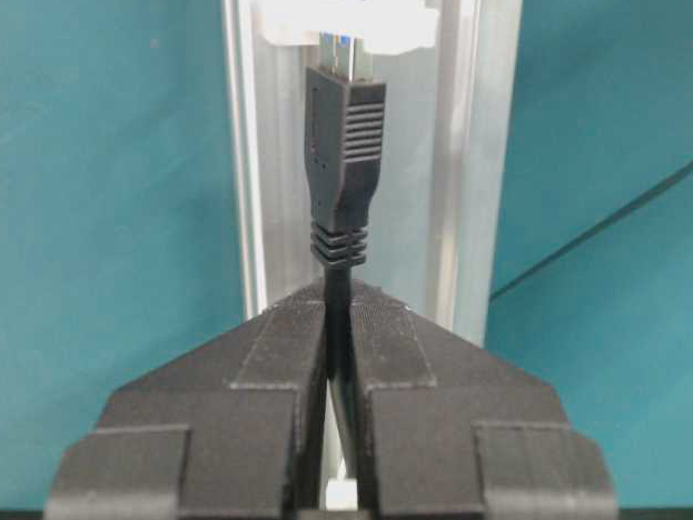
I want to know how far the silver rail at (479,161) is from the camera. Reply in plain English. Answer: In this image, the depth of the silver rail at (479,161) is roughly 6.7 inches.
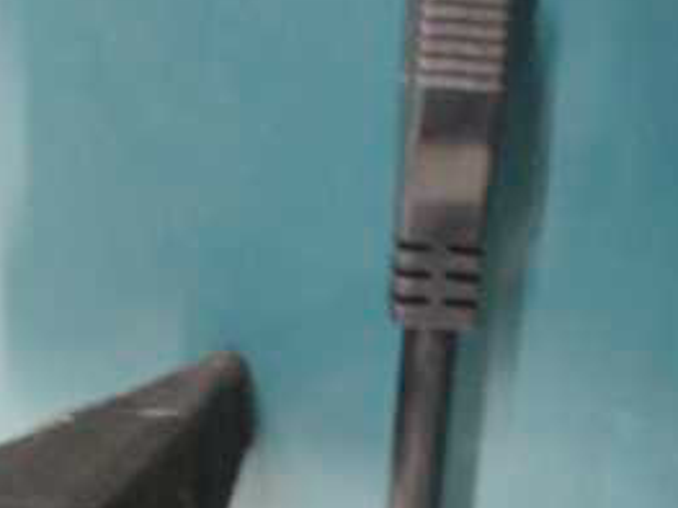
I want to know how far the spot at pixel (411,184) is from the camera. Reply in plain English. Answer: In this image, the depth of the spot at pixel (411,184) is roughly 5.5 inches.
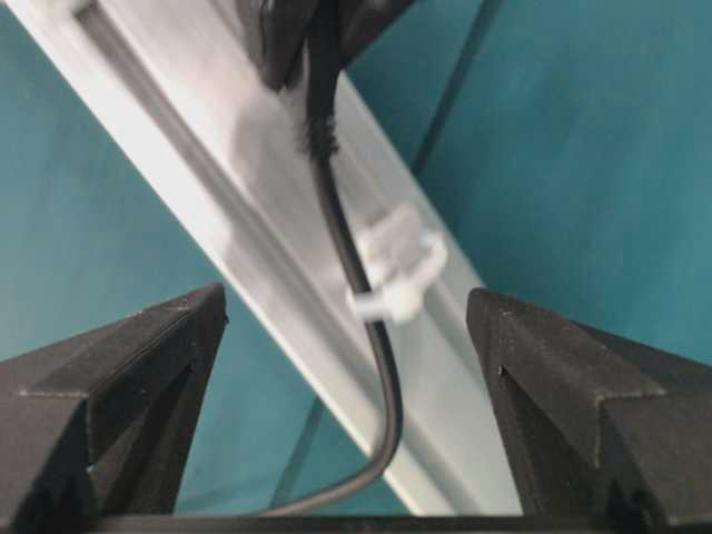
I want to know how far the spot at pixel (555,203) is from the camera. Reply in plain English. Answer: In this image, the depth of the spot at pixel (555,203) is roughly 10.0 inches.
